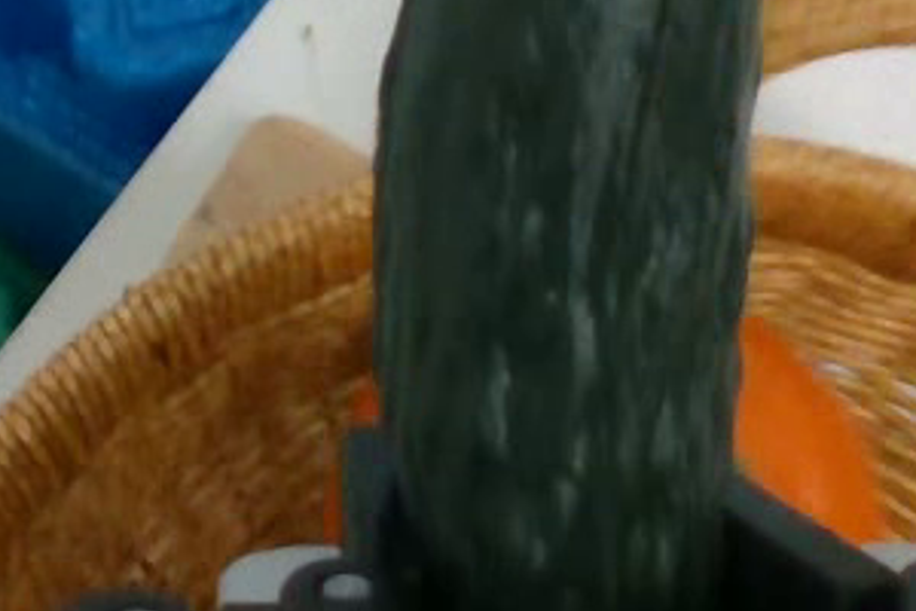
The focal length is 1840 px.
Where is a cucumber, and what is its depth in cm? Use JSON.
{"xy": [578, 197], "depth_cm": 14.6}
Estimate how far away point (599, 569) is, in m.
0.152
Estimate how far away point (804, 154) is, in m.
0.293
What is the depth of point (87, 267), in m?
0.391
